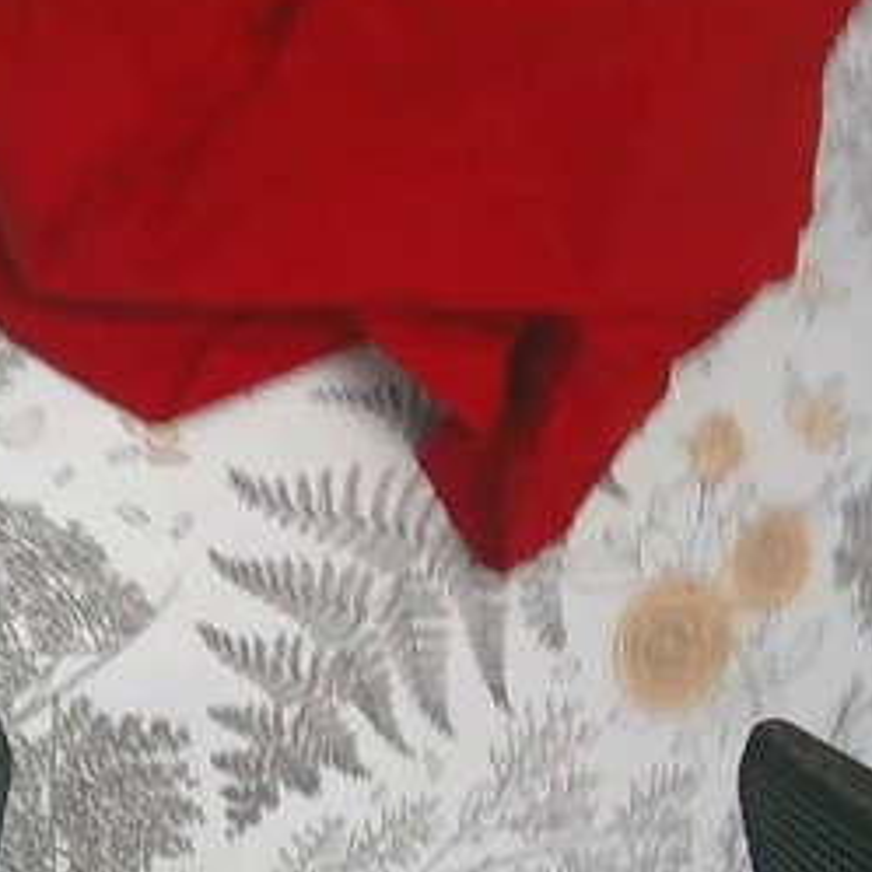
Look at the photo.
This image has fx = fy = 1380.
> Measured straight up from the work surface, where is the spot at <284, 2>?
2.4 centimeters
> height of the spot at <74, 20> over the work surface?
2.8 centimeters
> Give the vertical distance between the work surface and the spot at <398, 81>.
3.4 centimeters
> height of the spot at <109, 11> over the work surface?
2.6 centimeters
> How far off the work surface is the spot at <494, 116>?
4.0 centimeters
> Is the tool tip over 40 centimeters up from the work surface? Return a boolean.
false
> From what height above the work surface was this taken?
31.6 centimeters
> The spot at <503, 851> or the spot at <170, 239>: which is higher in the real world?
the spot at <170, 239>
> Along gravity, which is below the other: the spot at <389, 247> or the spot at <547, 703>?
the spot at <547, 703>
